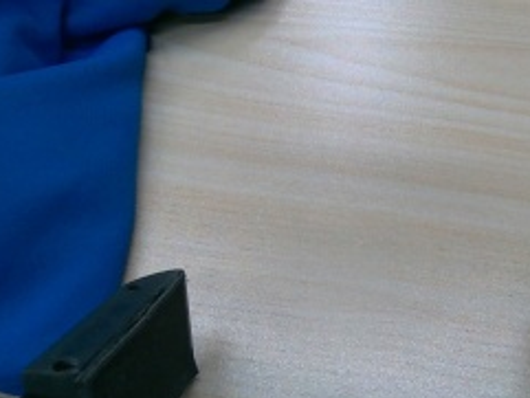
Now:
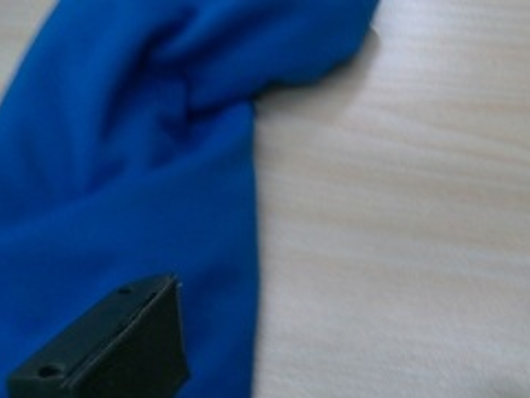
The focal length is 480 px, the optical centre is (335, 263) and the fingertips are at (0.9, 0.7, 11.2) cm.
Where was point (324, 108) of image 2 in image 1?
[228, 43]
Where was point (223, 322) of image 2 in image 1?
[76, 255]
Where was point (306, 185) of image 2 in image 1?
[200, 119]
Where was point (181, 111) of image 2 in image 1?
[54, 26]
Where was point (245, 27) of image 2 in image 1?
out of view
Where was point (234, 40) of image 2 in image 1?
out of view
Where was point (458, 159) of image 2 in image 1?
[372, 93]
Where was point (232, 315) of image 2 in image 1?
[89, 248]
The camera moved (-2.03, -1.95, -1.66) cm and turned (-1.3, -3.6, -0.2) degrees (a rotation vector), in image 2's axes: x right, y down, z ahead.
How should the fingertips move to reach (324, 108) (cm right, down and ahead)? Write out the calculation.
Same point in image 1: (228, 43)
Lens distortion: small
Corrected for the turn = (228, 43) rotated by (1.3, 3.6, 0.2) degrees = (259, 32)
Parallax in y = 32 - 108 = -76 px
Pixels from centre = 32 - 263 = -231 px
Depth = (focal length * move down - pixels from centre * move ahead) / parallax = (480 * (-1.95) - (-231) * (-1.66)) / (-76) = (-936 - 383.46) / (-76) = -1319.46 / (-76) = 17.4 cm
Right of the camera = (x - centre x) * depth / focal length = (324 - 335) * 17.4 / 480 = -0.4 cm
Down from the camera = (y - centre y) * depth / focal length = (108 - 263) * 17.4 / 480 = -5.6 cm
From the fingertips = (right, down, depth) - fingertips = (-0.4, -5.6, 17.4) - (0.9, 0.7, 11.2) = (-1.3, -6.3, 6.2) cm
Would the fingertips close on that exact spot? no
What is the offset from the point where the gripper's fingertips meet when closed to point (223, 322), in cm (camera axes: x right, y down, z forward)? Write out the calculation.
Same point in image 1: (76, 255)
Lens distortion: small
Corrected for the turn = (76, 255) rotated by (1.3, 3.6, 0.2) degrees = (114, 244)
Parallax in x = 114 - 223 = -109 px
Pixels from centre = 114 - 335 = -221 px
Depth = (focal length * move right - pixels from centre * move ahead) / parallax = (480 * (-2.03) - (-221) * (-1.66)) / (-109) = (-974.4 - 366.86) / (-109) = -1341.26 / (-109) = 12.3 cm
Right of the camera = (x - centre x) * depth / focal length = (223 - 335) * 12.3 / 480 = -2.9 cm
Down from the camera = (y - centre y) * depth / focal length = (322 - 263) * 12.3 / 480 = 1.5 cm
From the fingertips = (right, down, depth) - fingertips = (-2.9, 1.5, 12.3) - (0.9, 0.7, 11.2) = (-3.8, 0.8, 1.1) cm
Would the fingertips close on that exact spot? maybe
